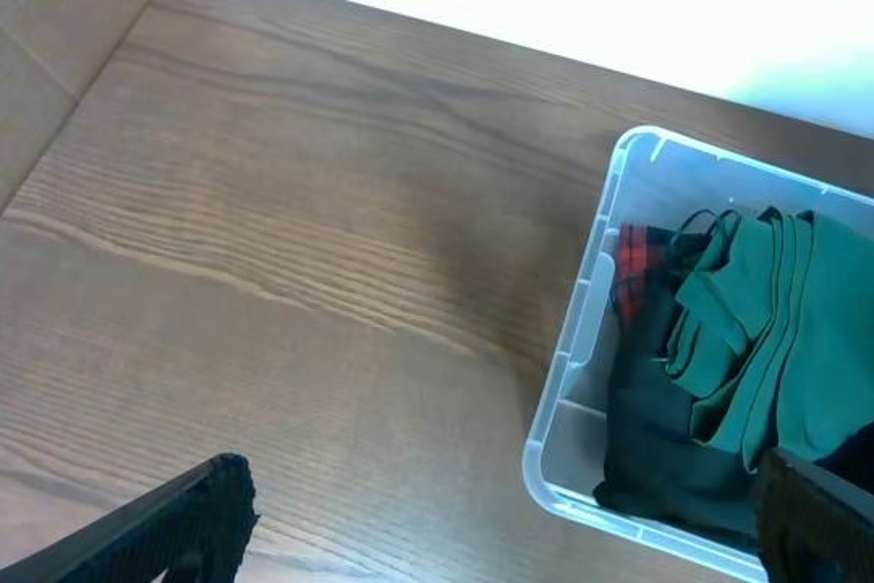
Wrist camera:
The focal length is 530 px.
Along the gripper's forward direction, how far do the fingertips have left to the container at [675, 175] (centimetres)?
34.3 cm
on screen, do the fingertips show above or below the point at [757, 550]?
Above
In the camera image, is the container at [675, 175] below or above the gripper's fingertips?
Above
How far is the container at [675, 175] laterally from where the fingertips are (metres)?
Right: 0.147 m
